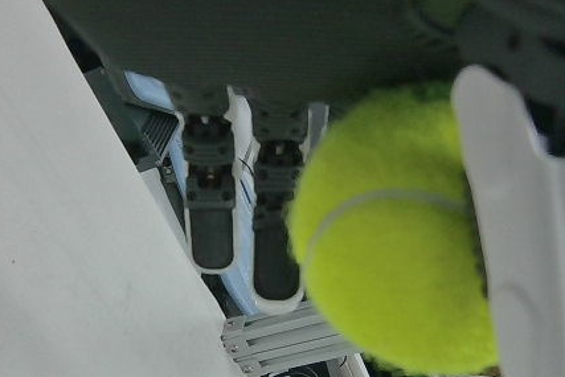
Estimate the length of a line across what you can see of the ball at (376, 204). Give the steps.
Actual span ≈ 4.7 cm
Endpoints: (359, 100), (406, 373)
Span in pixels = √((406 - 359)² + (373 - 100)²) = 277 px
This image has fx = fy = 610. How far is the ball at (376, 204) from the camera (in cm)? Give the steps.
Depth = focal length × actual span / span in pixels = 610 × 4.7 / 277 = 10.4 cm
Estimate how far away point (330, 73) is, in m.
0.092
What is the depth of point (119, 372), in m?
0.466
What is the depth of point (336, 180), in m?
0.099
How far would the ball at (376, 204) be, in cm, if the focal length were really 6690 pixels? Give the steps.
Depth = focal length × actual span / span in pixels = 6690 × 4.7 / 277 = 113.5 cm
